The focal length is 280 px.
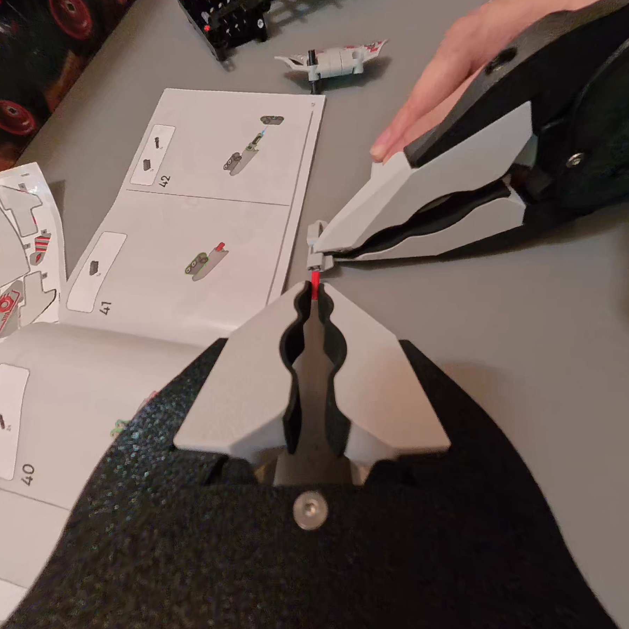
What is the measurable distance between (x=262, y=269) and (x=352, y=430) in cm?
12.0

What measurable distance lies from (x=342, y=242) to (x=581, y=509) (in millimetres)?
161

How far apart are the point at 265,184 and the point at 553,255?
0.588 ft

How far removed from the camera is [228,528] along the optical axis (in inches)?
1.86

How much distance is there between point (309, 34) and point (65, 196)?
22.7cm

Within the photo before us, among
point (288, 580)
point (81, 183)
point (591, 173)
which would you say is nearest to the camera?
point (288, 580)

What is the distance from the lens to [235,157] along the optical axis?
0.646ft

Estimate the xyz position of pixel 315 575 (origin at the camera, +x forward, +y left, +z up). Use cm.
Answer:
(4.2, 0.0, -3.9)

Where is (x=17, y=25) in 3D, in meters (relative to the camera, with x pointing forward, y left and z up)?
(0.189, 0.200, 0.194)

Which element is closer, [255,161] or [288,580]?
[288,580]

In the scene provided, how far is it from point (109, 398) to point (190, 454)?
9.4 cm

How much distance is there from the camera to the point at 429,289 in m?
0.160

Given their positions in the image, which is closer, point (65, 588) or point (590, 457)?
point (65, 588)

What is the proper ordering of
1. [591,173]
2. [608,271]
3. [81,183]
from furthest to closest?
1. [81,183]
2. [608,271]
3. [591,173]

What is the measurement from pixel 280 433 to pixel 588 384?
16.0 centimetres

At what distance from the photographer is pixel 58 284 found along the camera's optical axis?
174mm

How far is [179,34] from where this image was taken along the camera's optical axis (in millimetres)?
243

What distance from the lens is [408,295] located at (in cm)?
16.0

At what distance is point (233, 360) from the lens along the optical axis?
3.45 inches

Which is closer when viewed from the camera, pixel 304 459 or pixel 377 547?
pixel 377 547

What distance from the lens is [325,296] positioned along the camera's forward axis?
0.123 meters

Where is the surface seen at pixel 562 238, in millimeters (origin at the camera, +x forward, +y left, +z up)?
(165, -143, 44)

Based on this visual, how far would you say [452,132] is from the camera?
0.103m
